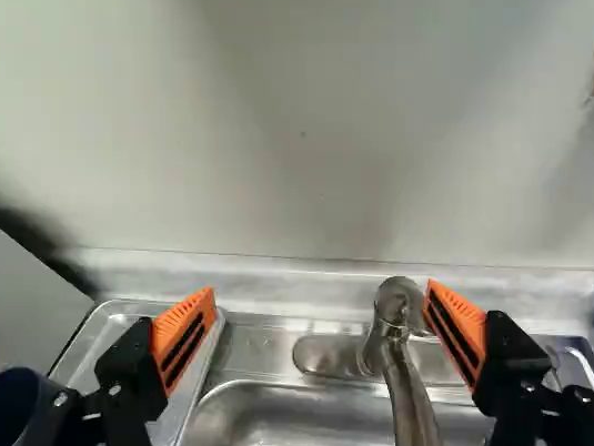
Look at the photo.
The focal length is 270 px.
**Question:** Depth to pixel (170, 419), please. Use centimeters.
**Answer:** It's 35.5 cm away.

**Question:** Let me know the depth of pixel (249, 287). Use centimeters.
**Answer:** Roughly 43.9 cm from the viewpoint.

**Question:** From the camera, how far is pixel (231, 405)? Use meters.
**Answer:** Depth: 0.405 m.

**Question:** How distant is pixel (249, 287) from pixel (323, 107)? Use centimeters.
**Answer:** It's about 30.6 cm.

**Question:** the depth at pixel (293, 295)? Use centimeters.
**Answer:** That's 43.7 cm.

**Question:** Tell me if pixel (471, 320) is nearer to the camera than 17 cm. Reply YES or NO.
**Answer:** YES

